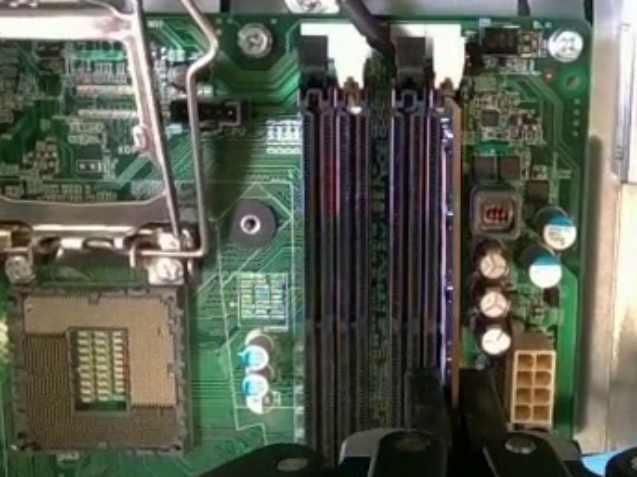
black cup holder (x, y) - not visible
depth at the point at (45, 134) - 17.8 cm
dist the point at (381, 156) to the point at (296, 188) - 2.3 cm
open processor socket position in the image - (99, 360)
